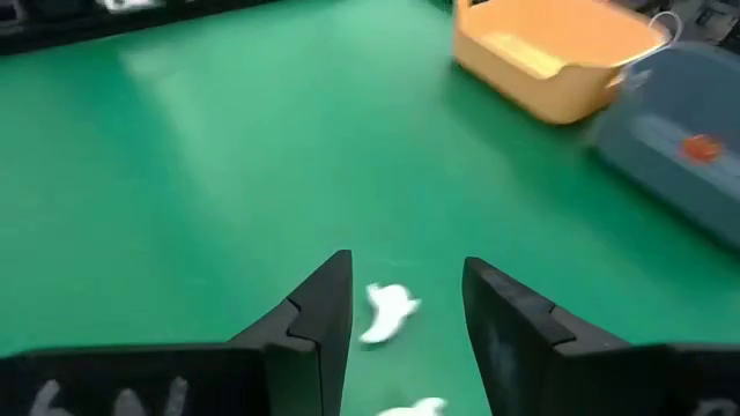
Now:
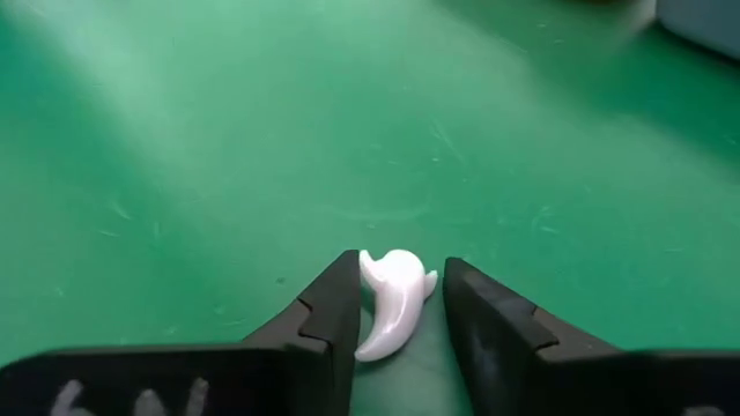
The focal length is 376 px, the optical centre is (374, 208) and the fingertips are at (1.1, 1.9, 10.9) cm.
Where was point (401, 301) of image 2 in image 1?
[392, 314]
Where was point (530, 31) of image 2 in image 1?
[509, 143]
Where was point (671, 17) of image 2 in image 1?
[604, 149]
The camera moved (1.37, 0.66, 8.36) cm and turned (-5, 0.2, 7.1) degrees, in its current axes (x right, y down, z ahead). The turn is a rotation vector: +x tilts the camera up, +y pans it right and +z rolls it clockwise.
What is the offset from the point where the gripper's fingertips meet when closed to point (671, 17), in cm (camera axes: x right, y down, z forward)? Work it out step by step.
Match in image 1: (604, 149)
Lens distortion: small
Without the rotation = (604, 149) rotated by (5, -0.2, -7.1) degrees = (596, 86)
Disparity in x = 596 - 671 = -75 px
Pixels from centre = 596 - 374 = 222 px
Depth = (focal length * move right - pixels from centre * move ahead) / disparity = (376 * 1.37 - 222 * 8.36) / (-75) = (515.12 - 1855.92) / (-75) = -1340.8 / (-75) = 17.9 cm
Right of the camera ≈ 14.3 cm
Down from the camera ≈ -9.2 cm
From the fingertips = (right, down, depth) - fingertips = (14.3, -9.2, 17.9) - (1.1, 1.9, 10.9) = (13.2, -11.1, 7.0) cm
Is that point where the fingertips would close? no
